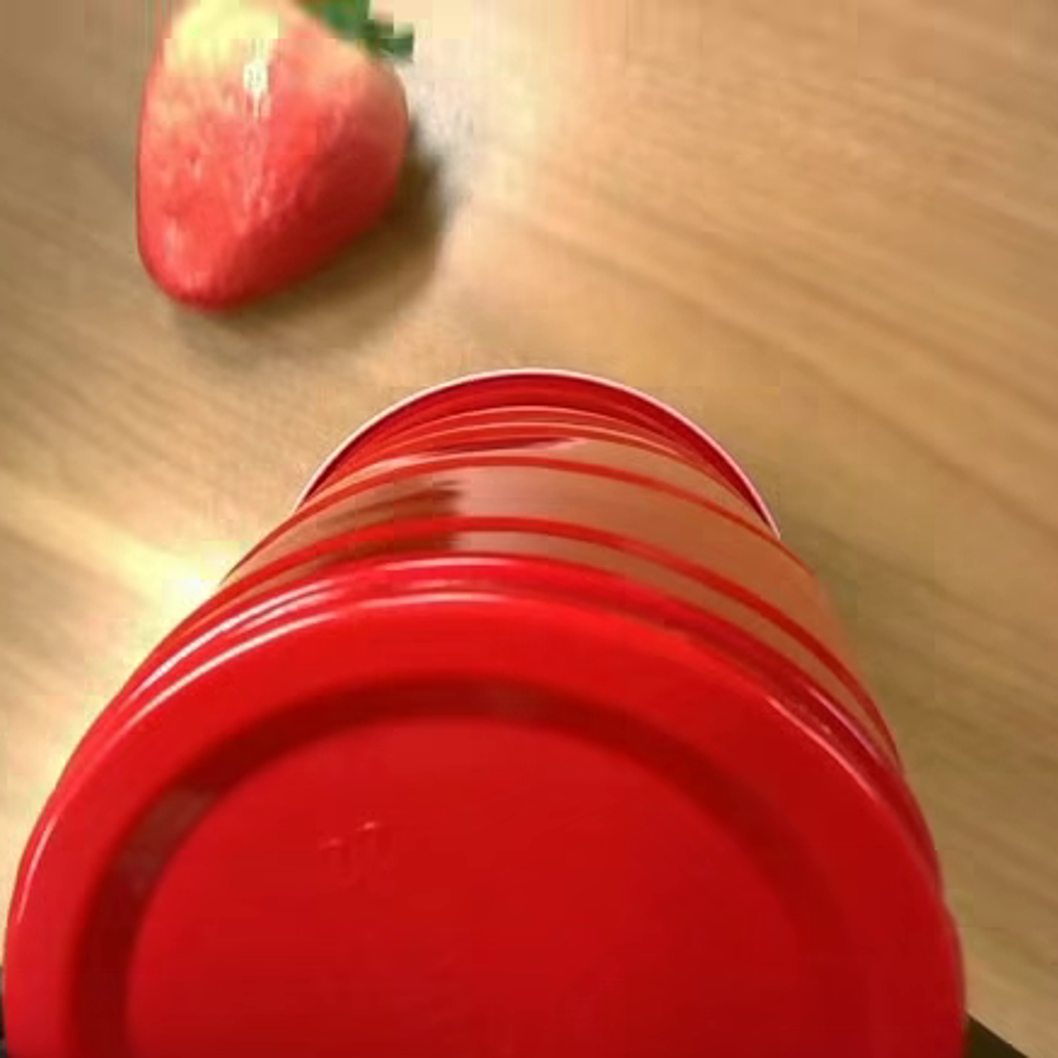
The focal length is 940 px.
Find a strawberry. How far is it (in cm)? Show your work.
Pixel: (266, 146)
Edge pixels: (138, 154), (407, 154)
Size in pixels = 407 - 138 = 269 px
Actual size ≈ 6.2 cm
Distance = focal length · actual size / size in pixels = 940 · 6.2 / 269 = 21.7 cm
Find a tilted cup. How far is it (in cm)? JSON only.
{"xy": [496, 897], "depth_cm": 5.9}
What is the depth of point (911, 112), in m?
0.232
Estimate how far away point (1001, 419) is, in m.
0.224
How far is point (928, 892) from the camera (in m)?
0.056
